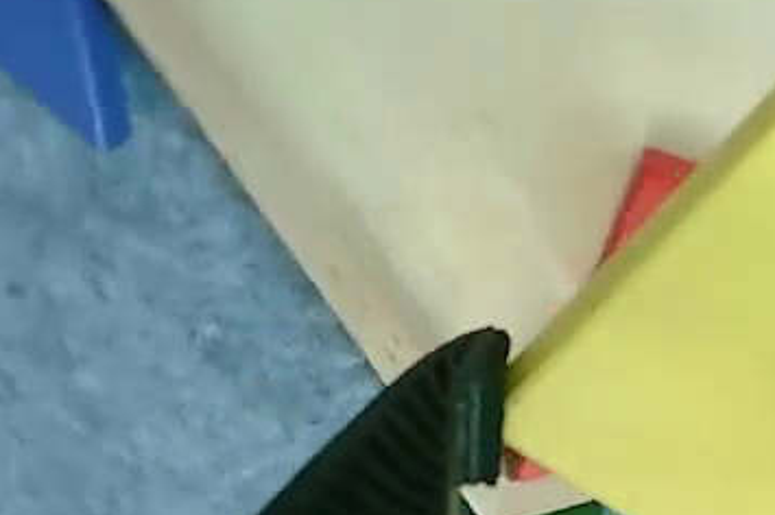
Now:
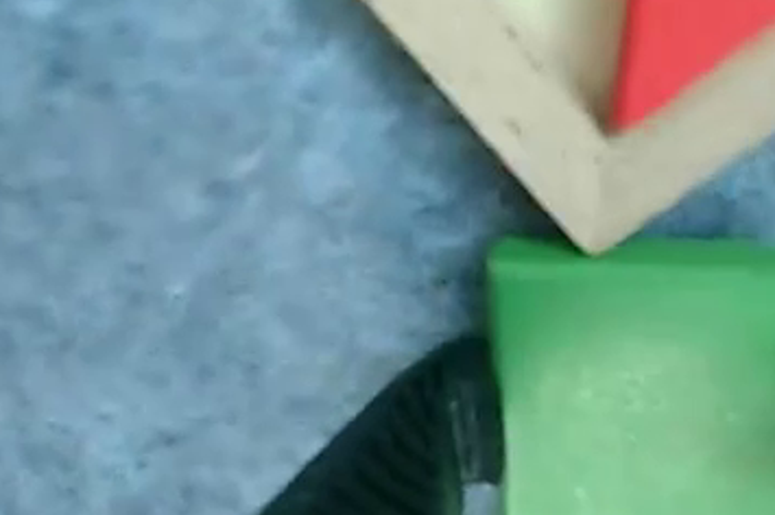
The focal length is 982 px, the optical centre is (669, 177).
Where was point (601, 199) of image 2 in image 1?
[500, 504]
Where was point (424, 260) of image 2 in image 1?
hidden
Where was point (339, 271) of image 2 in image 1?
hidden
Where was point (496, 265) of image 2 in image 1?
out of view
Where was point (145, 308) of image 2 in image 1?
[227, 477]
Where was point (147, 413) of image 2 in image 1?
out of view
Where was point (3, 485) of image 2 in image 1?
out of view
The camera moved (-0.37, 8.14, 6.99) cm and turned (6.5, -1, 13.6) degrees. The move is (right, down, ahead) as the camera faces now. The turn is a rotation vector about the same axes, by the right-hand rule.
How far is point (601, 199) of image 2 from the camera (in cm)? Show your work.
Same point in image 1: (500, 504)
Lens distortion: small
Without the rotation = (500, 504) rotated by (-6.5, 1, -13.6) degrees = (609, 662)
Shift in y = 662 - 199 = 463 px
Pixels from centre = 662 - 177 = 485 px
Depth = (focal length · move down - pixels from centre · move ahead) / shift = (982 · 8.14 - 485 · 6.99) / 463 = (7993.48 - 3390.15) / 463 = 4603.33 / 463 = 9.9 cm
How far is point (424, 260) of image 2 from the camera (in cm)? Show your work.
Same point in image 1: hidden, so can't triangulate
Depth ≈ 11.1 cm
